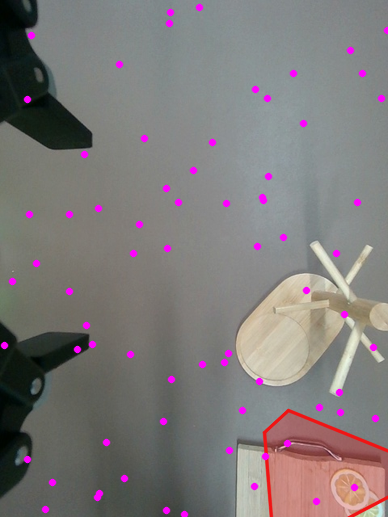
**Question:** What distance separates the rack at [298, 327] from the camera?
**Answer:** 552 millimeters

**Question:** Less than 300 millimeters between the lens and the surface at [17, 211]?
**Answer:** Nope

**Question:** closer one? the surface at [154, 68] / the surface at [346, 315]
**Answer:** The surface at [346, 315]

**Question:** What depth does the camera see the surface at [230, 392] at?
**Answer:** 578 millimeters

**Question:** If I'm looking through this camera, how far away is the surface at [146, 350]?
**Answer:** 613 millimeters

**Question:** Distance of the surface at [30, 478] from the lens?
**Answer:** 649 millimeters

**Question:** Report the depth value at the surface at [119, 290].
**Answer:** 628 millimeters

